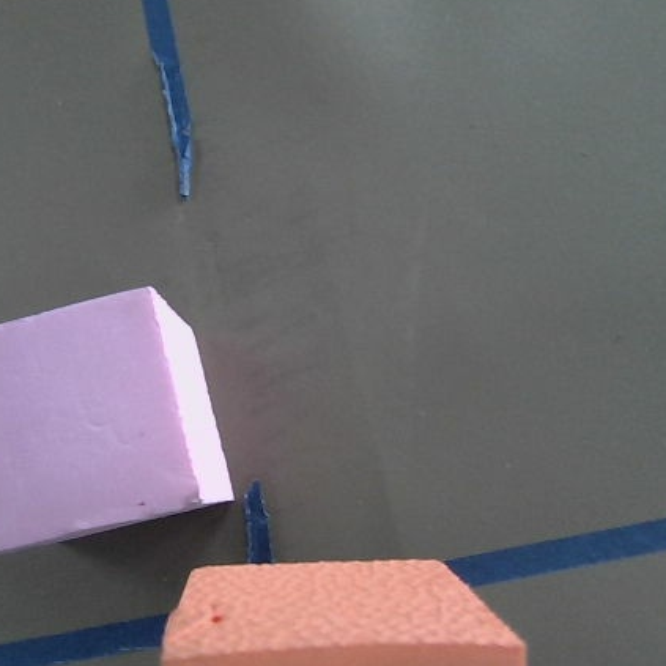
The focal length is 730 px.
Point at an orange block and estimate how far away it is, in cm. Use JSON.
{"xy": [355, 651], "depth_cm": 11.2}
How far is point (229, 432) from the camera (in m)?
0.247
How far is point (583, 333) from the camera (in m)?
0.245
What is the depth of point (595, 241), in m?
0.250
